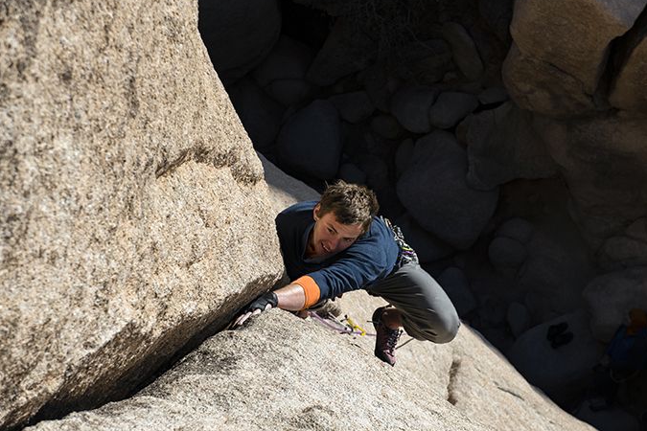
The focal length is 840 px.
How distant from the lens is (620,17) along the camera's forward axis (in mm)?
5237

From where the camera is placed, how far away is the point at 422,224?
25.6 ft

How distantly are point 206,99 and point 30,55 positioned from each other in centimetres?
76

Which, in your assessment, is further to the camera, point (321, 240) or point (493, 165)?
point (493, 165)

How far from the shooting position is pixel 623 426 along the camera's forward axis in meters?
6.89

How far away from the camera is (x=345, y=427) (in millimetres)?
2022

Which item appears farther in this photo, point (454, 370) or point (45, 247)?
point (454, 370)

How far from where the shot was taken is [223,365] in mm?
2125

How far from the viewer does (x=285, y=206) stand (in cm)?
420

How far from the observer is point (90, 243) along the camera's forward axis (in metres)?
1.66

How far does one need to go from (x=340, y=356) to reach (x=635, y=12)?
375 cm

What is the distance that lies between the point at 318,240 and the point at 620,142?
13.7 ft

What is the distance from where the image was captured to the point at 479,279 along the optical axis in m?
8.01

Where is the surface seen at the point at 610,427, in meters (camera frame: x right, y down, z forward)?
(2.36, 1.75, 6.86)

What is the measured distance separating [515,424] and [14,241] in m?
2.76

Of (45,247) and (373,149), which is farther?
(373,149)

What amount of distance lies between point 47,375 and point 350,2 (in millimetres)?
6338

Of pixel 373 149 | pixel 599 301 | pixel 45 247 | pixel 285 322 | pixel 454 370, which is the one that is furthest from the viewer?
pixel 373 149

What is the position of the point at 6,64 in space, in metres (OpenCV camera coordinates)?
(-0.56, -0.27, 1.47)

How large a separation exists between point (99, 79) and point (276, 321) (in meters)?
1.06

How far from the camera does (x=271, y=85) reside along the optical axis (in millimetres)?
8306

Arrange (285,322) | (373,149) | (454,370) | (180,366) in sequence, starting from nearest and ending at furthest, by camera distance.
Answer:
(180,366)
(285,322)
(454,370)
(373,149)

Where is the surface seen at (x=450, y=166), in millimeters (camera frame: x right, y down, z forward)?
(1166, -455, 7677)
